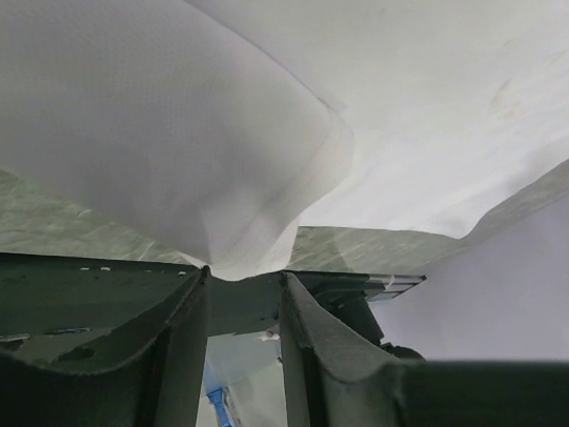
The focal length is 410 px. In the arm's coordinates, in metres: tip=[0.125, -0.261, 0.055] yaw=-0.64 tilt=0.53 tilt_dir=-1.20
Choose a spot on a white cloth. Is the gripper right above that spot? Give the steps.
White cloth: at (241, 131)
Where the gripper would land: (202, 191)
Error right in the image ≈ 0.018 m
Error up in the image ≈ 0.024 m
Image right, in the arm's axes = (cos(yaw), sin(yaw)) = (cos(-0.64), sin(-0.64)) = (0.802, -0.597)
Image up, in the arm's axes = (-sin(yaw), cos(yaw)) = (0.597, 0.802)
Move = error right * image right + error up * image up = 0.018 * (0.802, -0.597) + 0.024 * (0.597, 0.802) = (0.029, 0.009) m
New position = tip + move = (0.125, -0.261) + (0.029, 0.009) = (0.154, -0.252) m
Distance to move = sqrt(0.029^2 + 0.009^2) = 0.030 m
Lined up (within 0.02 m)? 0.030 >= 0.02, so no
